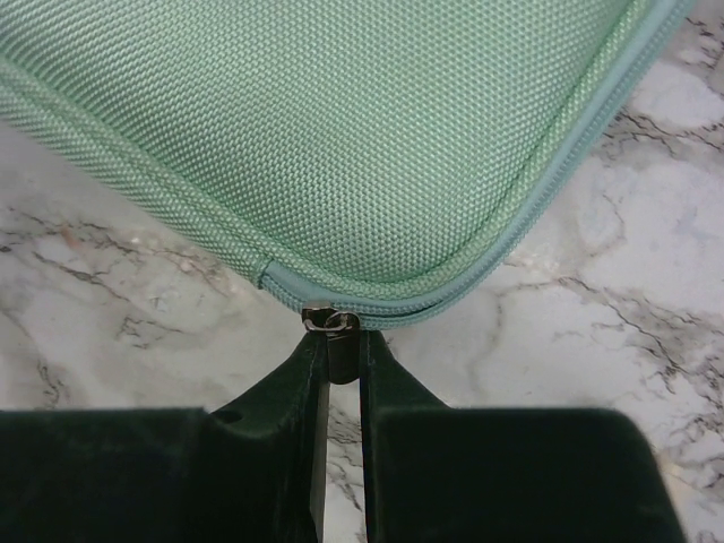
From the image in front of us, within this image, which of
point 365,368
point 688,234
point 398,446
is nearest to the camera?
point 398,446

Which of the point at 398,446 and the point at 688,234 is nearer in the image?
the point at 398,446

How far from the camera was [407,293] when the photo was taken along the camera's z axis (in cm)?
11.6

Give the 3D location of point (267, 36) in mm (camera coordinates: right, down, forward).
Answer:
(-23, -57, 106)

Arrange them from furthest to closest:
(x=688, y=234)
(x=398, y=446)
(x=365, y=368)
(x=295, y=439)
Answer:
1. (x=688, y=234)
2. (x=365, y=368)
3. (x=295, y=439)
4. (x=398, y=446)

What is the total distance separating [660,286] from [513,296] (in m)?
0.07

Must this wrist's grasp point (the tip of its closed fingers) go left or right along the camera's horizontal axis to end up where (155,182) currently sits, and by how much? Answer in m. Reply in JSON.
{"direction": "left", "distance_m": 0.048}

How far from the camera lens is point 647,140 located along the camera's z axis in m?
0.20

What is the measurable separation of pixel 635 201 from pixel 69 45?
221mm

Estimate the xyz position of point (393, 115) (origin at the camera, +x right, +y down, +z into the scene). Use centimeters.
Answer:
(0.7, -3.7, 10.5)

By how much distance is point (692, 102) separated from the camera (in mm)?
198

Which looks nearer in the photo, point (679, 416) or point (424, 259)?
point (424, 259)

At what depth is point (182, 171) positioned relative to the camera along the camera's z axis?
0.11 m

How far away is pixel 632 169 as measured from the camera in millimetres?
201

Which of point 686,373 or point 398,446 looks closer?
point 398,446

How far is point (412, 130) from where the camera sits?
0.346 ft

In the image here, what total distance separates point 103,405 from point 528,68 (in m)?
0.23

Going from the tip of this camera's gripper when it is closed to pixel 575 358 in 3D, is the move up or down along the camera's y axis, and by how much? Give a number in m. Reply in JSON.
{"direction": "down", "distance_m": 0.021}

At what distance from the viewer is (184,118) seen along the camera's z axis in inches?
4.21

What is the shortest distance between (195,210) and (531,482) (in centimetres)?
10.5

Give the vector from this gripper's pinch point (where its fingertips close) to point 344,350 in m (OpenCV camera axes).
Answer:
(0.000, 0.002, -0.024)

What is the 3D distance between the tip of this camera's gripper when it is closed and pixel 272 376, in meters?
0.05

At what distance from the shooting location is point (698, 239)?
0.673 ft

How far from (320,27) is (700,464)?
0.26 metres

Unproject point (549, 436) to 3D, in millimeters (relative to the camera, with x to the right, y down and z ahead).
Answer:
(14, 12, 33)

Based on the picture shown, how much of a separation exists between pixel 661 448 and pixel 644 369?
4.2 centimetres

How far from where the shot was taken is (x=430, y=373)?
0.21 meters
